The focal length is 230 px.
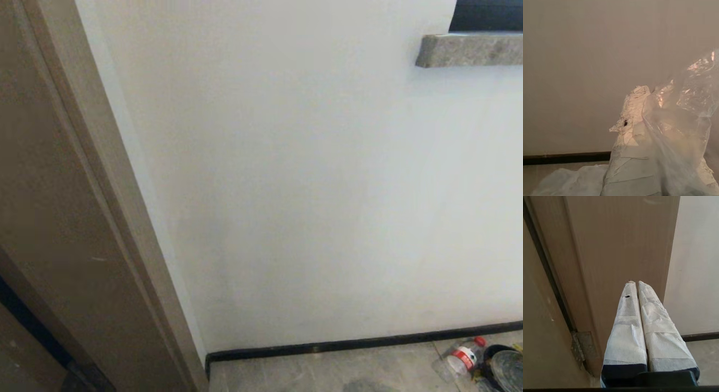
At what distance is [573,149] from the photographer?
0.851 meters

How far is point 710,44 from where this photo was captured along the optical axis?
57.2cm

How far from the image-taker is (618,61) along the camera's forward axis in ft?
1.965

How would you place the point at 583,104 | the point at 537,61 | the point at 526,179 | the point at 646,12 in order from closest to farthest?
the point at 646,12 → the point at 537,61 → the point at 583,104 → the point at 526,179

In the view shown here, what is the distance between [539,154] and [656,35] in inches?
24.14

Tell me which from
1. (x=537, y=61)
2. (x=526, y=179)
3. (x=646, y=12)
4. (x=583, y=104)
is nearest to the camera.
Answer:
(x=646, y=12)

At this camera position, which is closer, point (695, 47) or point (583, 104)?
point (695, 47)

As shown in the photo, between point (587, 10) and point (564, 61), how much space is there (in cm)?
14.5

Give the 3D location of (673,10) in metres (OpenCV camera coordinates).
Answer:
(0.115, -0.192, 0.517)

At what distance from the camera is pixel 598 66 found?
608 millimetres

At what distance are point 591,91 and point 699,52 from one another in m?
0.306

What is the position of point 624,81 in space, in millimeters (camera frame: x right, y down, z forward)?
(10, -44, 643)

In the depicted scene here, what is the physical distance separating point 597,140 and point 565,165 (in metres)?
0.172

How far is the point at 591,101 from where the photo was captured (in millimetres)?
688

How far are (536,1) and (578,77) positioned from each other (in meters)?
0.207

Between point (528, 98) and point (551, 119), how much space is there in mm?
101

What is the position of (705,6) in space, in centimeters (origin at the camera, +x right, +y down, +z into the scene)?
(18.6, -20.1, 51.3)

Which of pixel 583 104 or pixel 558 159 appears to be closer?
pixel 583 104

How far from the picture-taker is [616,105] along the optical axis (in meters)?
0.701

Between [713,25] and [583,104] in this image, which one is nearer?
[713,25]

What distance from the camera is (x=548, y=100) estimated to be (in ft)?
2.247

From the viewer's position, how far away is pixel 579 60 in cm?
59.5

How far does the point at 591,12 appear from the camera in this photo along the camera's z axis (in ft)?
1.688
